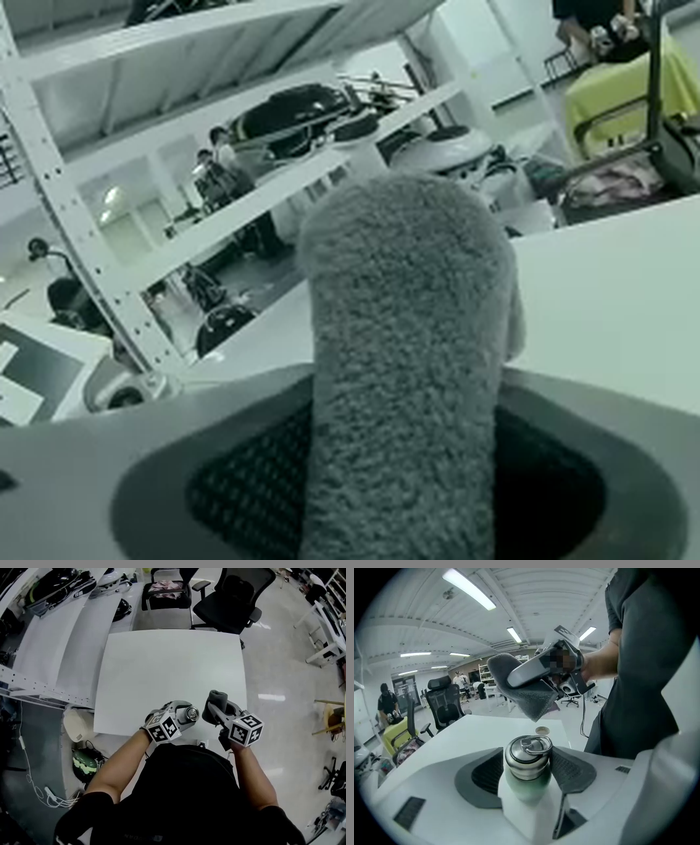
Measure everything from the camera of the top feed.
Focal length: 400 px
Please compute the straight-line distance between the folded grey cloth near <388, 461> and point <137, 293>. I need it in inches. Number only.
27.8
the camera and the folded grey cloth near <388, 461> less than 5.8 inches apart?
yep
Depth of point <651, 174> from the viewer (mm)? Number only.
913
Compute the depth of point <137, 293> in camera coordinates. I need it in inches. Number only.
26.6
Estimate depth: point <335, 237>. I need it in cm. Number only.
8.9
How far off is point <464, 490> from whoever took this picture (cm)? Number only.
7.4
